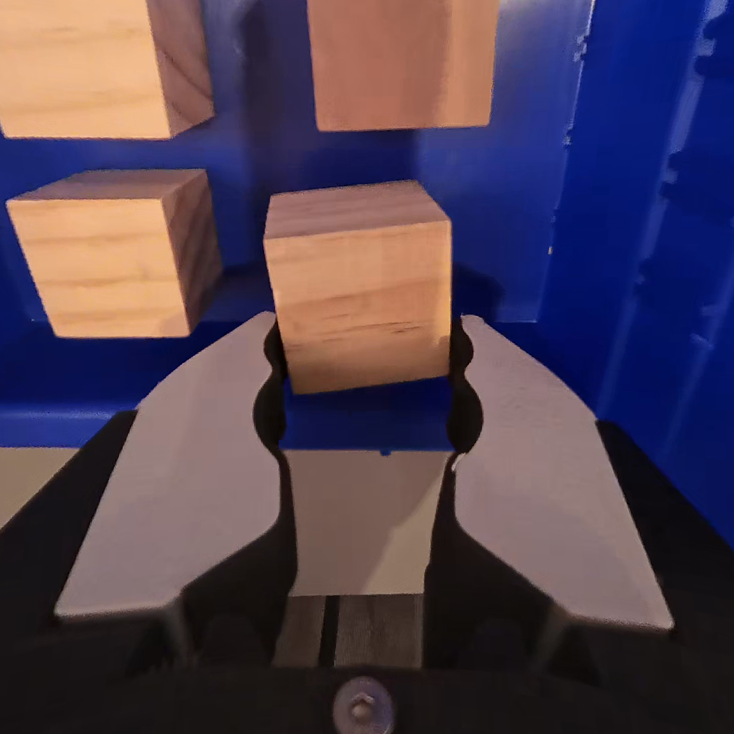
**Question:** For the log: distance between the bin floor seen at (682, 12) and the surface at (582, 78)?
**Answer:** The distance is about 40 millimetres.

**Question:** How far does the camera sit from the surface at (281, 126)?
**Answer:** Somewhere near 150 millimetres.

**Question:** Which object, the surface at (210, 209) or the surface at (337, 112), has more distance to the camera?
**Answer:** That's the surface at (210, 209).

**Question:** Range to the bin floor seen at (682, 12)?
**Answer:** Around 101 millimetres.

**Question:** The surface at (708, 48) from the surface at (337, 112), distance?
**Answer:** 73 millimetres or so.

**Question:** How far are the surface at (531, 153) and the surface at (470, 533) from each other?
**Answer:** Approximately 124 millimetres.

